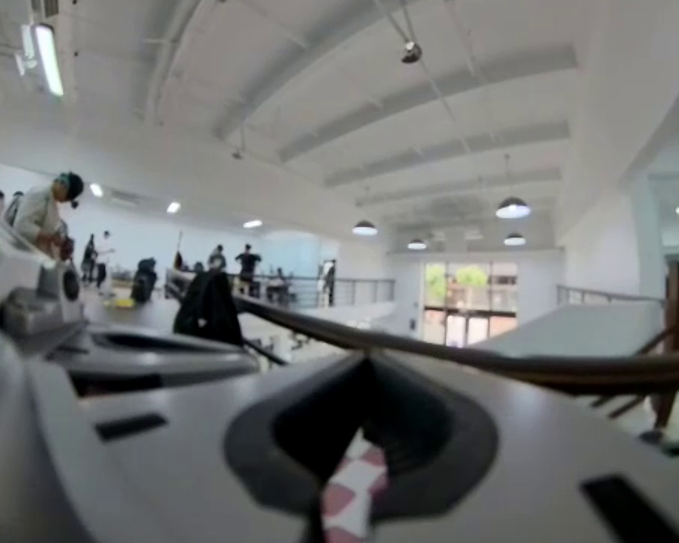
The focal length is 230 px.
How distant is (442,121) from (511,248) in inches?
145.85

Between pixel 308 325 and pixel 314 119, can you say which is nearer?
pixel 308 325

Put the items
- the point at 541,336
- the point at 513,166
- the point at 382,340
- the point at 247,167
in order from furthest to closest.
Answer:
the point at 247,167
the point at 513,166
the point at 541,336
the point at 382,340

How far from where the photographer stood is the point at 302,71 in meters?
1.985

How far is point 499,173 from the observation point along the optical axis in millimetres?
3598

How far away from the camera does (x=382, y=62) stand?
198.1cm

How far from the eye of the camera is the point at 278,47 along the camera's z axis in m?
1.812

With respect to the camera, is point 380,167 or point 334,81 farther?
point 380,167

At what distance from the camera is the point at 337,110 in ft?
9.894

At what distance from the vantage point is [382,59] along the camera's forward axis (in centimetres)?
193.6

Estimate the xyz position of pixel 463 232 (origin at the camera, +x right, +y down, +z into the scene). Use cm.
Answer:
(324.6, -98.0, 531.7)

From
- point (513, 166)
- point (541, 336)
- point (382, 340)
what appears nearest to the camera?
point (382, 340)

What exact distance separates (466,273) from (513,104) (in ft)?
13.498

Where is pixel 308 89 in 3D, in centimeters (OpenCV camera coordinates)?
(-49.2, -250.2, 255.7)

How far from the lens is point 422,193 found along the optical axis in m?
4.840

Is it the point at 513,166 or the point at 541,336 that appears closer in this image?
the point at 541,336

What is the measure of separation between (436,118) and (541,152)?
2.026 m

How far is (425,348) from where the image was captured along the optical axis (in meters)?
0.496

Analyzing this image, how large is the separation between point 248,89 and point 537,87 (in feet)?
12.774

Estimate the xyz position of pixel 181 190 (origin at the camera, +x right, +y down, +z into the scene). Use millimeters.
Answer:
(-3130, -1485, 3810)

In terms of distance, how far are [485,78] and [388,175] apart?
2.813 metres

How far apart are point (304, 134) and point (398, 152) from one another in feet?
6.087

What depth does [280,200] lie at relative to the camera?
488.7 centimetres
